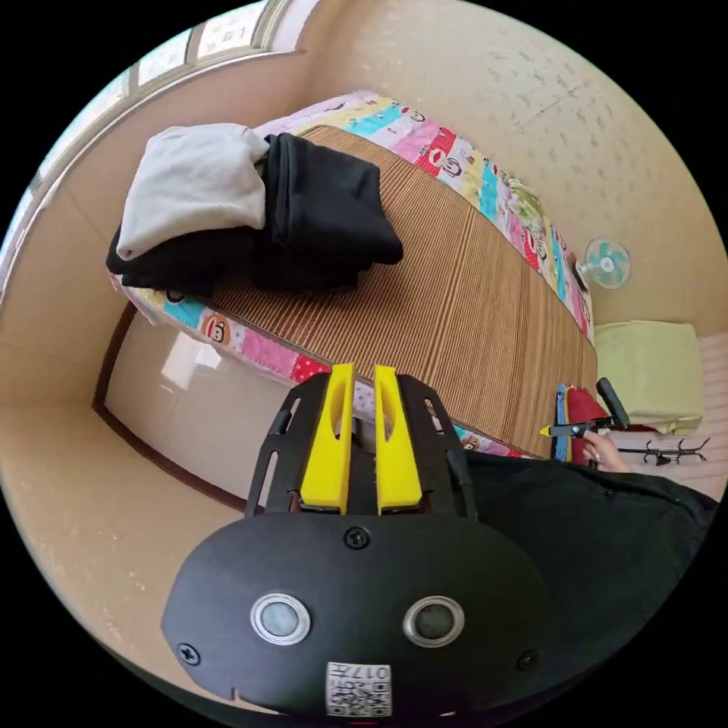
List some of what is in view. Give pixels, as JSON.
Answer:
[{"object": "white garment", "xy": [190, 182]}, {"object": "colourful quilt", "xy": [447, 152]}, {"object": "coat stand", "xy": [667, 454]}, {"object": "black pants", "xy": [326, 204]}, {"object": "green cushion", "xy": [647, 364]}, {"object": "striped bamboo mat", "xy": [454, 302]}]

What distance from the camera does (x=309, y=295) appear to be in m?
0.313

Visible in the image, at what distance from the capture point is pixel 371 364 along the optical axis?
34.4cm
